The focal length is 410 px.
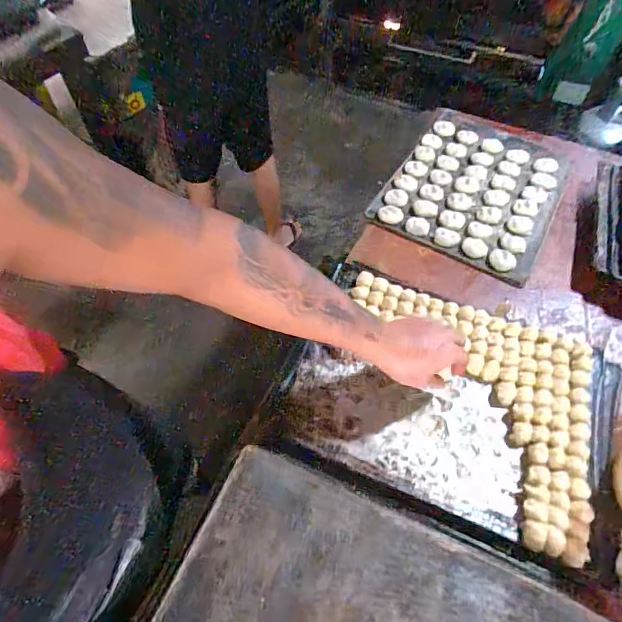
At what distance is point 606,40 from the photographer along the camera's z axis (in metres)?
1.676

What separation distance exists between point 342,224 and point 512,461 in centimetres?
46.5

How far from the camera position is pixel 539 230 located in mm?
810

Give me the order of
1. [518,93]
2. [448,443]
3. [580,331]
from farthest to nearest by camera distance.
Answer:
[518,93]
[580,331]
[448,443]

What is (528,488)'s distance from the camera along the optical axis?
20.85 inches

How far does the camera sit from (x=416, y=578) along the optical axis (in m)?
0.458

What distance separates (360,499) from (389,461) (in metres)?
0.072

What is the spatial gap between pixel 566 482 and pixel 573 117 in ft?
6.129

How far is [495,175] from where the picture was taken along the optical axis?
0.893m

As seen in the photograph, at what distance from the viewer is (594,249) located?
2.454 ft

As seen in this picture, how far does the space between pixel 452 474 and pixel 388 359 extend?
18.9cm

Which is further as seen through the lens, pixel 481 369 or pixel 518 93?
pixel 518 93

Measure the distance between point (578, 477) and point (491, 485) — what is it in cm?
10.9

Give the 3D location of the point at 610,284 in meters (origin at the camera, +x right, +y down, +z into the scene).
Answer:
(0.520, -0.046, 0.712)

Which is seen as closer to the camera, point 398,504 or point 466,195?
point 398,504

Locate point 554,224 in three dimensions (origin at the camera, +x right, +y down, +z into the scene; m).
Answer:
(0.491, -0.175, 0.827)

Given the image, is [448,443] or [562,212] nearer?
[448,443]

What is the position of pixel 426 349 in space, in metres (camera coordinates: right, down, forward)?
(0.149, 0.050, 0.529)

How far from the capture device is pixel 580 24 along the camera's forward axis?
160.7cm

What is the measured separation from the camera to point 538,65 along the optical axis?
65.88 inches

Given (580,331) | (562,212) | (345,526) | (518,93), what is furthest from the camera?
(518,93)

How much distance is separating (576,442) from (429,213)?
47.9cm

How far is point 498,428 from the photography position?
587 millimetres
